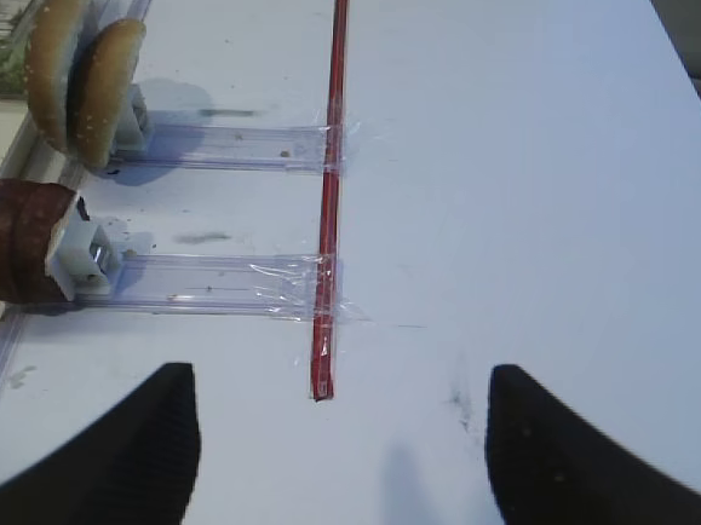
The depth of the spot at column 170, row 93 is 42.6cm.
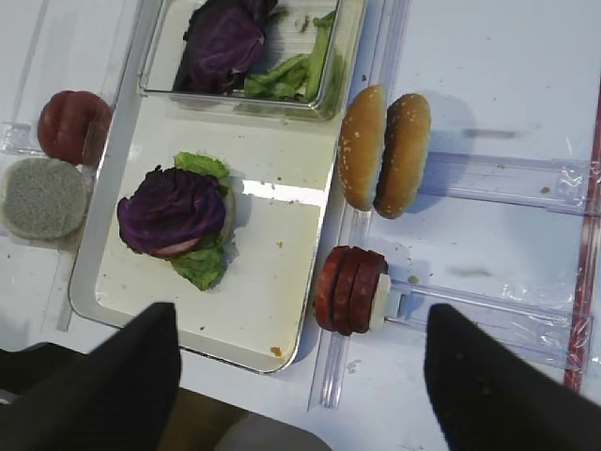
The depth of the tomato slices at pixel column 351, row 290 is 32.4cm.
